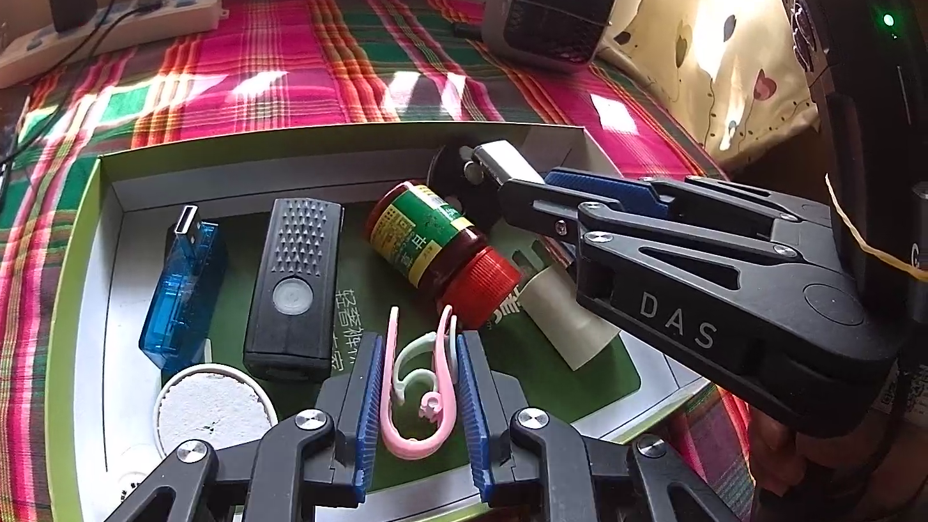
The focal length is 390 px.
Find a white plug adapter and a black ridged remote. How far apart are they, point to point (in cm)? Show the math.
White plug adapter: pixel (564, 319), depth ~ 14.0 cm
Black ridged remote: pixel (296, 281), depth ~ 12.2 cm
Offset across the image ~ 9.6 cm
Depth offset = 14.0 - 12.2 = 1.8 cm
Total distance = sqrt(offset across the image**2 + depth offset**2) = sqrt(9.6**2 + 1.8**2) = 9.8 cm
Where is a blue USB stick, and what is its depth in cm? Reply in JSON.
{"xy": [184, 287], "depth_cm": 11.3}
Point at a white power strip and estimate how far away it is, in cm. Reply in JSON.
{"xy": [117, 38], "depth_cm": 23.2}
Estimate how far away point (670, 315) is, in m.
0.07
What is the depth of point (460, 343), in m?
0.11
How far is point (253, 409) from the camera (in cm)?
8.4
